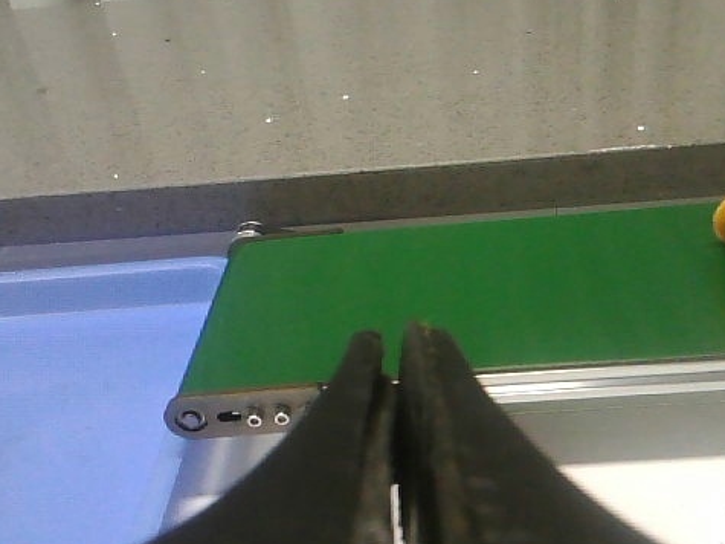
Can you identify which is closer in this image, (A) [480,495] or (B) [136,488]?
(A) [480,495]

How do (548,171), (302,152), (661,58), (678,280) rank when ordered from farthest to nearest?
(661,58) > (302,152) > (548,171) > (678,280)

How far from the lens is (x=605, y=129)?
21.63 inches

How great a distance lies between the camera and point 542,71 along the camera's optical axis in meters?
0.675

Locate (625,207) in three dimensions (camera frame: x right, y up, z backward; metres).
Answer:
(0.181, 0.044, -0.505)

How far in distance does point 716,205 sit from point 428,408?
0.451m

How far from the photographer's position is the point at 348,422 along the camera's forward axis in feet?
0.297

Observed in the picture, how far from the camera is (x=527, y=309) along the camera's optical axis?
0.420 meters

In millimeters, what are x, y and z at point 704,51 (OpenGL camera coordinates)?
(317, 204, -670)

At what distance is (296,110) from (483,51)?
0.216 metres

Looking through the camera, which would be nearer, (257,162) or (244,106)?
(257,162)

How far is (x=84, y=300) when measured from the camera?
1.952ft

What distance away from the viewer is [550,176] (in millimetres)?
534

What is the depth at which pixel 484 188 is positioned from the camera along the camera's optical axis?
54.2cm

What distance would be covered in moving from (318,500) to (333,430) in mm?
16

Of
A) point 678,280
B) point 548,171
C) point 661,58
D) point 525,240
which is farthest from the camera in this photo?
point 661,58

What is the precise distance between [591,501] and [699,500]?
35.8 centimetres

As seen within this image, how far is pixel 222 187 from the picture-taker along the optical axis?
21.74 inches

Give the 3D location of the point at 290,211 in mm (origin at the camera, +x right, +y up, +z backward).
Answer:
(-54, 45, -560)

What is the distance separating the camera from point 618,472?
40.6 cm

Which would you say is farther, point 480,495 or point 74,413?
point 74,413

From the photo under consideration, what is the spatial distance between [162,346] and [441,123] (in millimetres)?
273

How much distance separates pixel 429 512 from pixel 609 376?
316 millimetres
